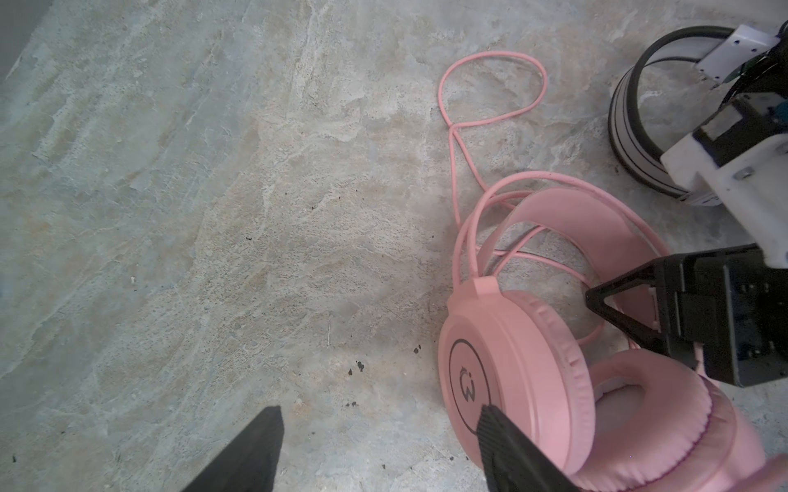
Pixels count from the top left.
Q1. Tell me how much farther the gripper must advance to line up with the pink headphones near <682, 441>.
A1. 1.8 centimeters or so.

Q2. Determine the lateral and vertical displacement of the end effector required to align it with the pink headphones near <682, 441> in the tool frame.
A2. The gripper should go 14.6 centimeters right and 4.3 centimeters down.

